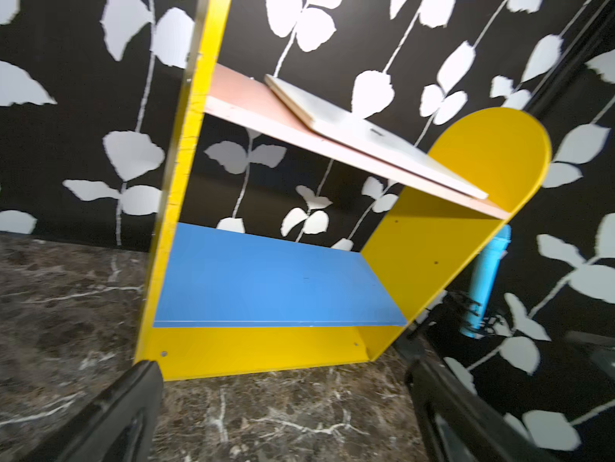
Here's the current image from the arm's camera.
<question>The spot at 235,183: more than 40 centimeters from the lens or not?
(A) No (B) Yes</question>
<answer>(B)</answer>
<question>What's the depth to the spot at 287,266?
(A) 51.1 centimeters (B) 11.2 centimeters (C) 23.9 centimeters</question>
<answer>(A)</answer>
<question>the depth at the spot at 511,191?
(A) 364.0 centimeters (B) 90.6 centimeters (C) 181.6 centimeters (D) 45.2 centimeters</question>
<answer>(D)</answer>
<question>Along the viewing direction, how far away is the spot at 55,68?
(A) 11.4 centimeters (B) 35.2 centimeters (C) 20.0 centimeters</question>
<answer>(B)</answer>
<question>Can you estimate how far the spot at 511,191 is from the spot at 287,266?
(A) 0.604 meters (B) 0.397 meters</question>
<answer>(B)</answer>
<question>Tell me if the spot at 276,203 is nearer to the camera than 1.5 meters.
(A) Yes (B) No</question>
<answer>(A)</answer>
